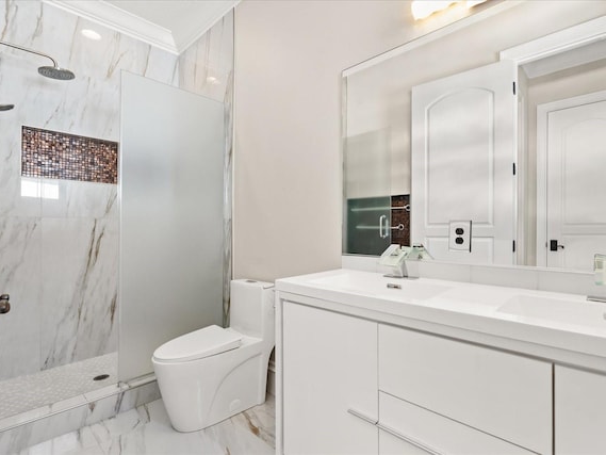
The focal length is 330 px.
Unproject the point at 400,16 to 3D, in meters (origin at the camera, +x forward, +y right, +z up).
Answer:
(1.51, 0.45, 0.97)

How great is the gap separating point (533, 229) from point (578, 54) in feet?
1.95

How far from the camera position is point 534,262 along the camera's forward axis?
1146mm

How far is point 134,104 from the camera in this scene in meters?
1.95

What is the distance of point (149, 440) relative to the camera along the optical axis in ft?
5.58

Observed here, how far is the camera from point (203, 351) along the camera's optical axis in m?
1.72

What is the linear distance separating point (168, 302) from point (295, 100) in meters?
1.47

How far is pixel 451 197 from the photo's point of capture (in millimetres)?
1368

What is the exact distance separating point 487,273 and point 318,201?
0.93 metres

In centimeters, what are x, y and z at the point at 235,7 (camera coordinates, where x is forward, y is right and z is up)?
(245, -48, 160)

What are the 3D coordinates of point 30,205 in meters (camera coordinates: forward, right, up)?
(2.39, -1.88, 0.15)

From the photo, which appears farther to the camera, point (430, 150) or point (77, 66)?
point (77, 66)

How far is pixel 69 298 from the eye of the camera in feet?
8.36

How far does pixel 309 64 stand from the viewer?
1928 mm

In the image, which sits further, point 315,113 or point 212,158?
point 212,158

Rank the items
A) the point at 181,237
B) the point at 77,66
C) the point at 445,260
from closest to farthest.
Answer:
the point at 445,260, the point at 181,237, the point at 77,66

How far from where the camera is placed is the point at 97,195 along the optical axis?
269 cm

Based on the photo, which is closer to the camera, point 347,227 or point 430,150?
point 430,150

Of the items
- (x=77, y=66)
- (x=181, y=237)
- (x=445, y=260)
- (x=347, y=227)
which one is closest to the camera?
(x=445, y=260)

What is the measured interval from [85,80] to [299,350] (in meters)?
2.68

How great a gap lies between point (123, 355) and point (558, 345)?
209 cm

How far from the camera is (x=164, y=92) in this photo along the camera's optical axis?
6.86ft

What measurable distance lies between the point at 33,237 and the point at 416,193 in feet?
8.44
